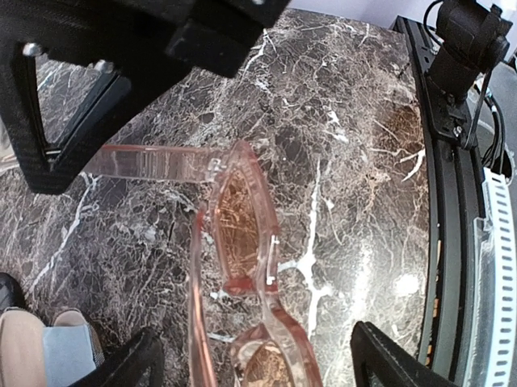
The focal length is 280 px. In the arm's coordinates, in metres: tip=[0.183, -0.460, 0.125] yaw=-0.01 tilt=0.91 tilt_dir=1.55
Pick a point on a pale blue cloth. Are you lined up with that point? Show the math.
Pale blue cloth: pixel (67, 344)
Going straight down, the gripper lands at: (256, 335)
Offset right in the picture ~ -0.154 m
Offset up in the picture ~ -0.024 m
Picture right, in the arm's axes = (cos(yaw), sin(yaw)) = (cos(-0.01), sin(-0.01)) = (1.000, -0.010)
Picture up, in the arm's axes = (-sin(yaw), cos(yaw)) = (0.010, 1.000)
Move = offset right * picture right + offset up * picture up = -0.154 * (1.000, -0.010) + (-0.024) * (0.010, 1.000) = (-0.154, -0.022) m
New position = tip + move = (0.183, -0.460) + (-0.154, -0.022) = (0.029, -0.482) m
Length of the move = sqrt((-0.154)**2 + (-0.022)**2) = 0.156 m
Lined up (within 0.02 m)? 0.156 >= 0.02, so no
